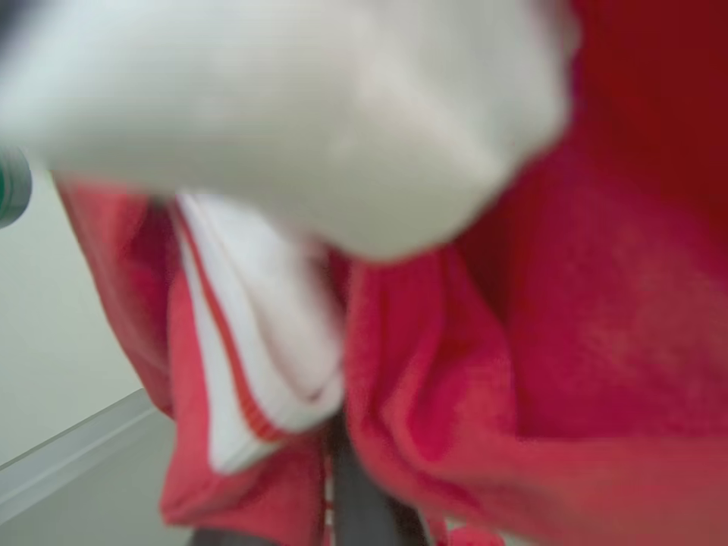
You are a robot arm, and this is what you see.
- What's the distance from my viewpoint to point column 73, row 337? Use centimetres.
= 58.6
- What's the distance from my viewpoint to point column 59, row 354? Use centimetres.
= 57.1
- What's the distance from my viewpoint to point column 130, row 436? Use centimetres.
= 70.2
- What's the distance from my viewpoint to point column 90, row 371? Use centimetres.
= 62.1
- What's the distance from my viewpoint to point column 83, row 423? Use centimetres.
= 62.5
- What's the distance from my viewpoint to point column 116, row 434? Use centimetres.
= 67.5
